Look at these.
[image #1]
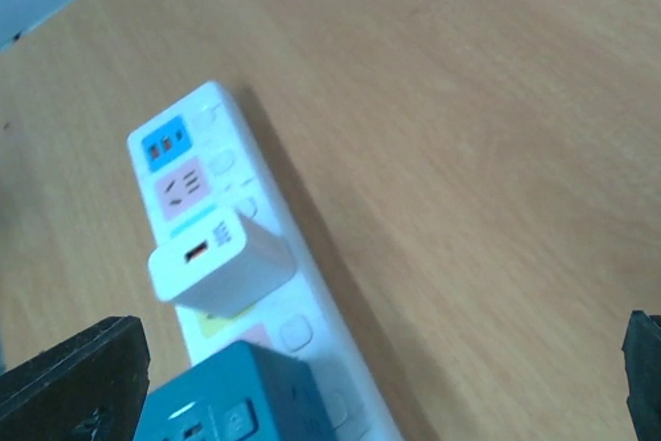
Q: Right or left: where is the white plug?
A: left
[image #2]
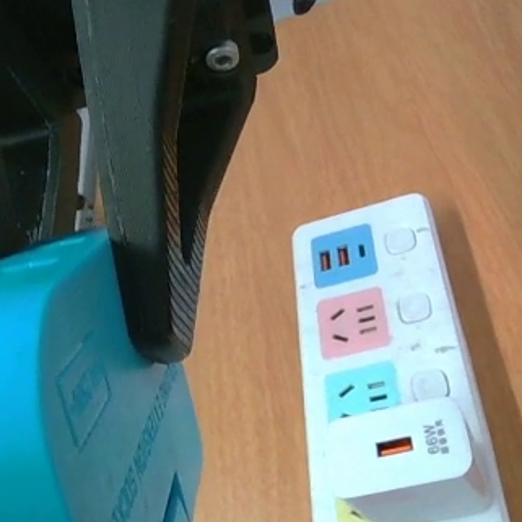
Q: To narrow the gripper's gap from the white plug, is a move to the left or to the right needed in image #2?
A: right
